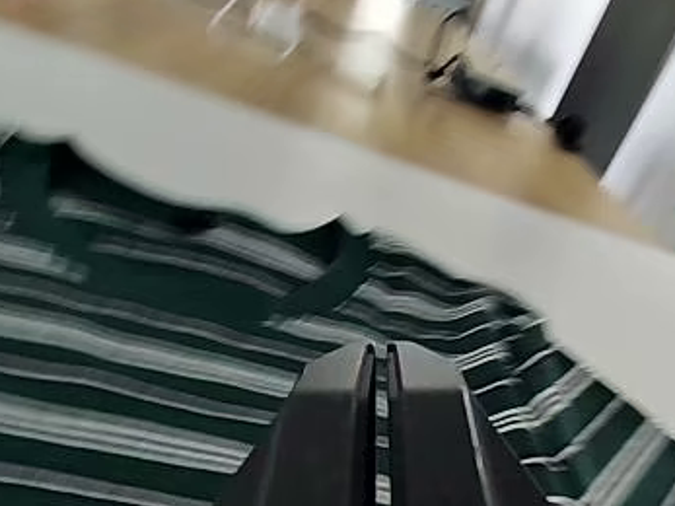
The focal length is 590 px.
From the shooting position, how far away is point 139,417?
181 millimetres

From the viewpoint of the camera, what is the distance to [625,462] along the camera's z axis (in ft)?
0.741

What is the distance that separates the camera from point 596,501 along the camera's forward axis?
203 millimetres

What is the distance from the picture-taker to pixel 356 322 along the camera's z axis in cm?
25.8

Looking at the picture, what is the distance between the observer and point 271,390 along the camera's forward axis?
0.208m

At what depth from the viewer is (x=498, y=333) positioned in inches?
11.17
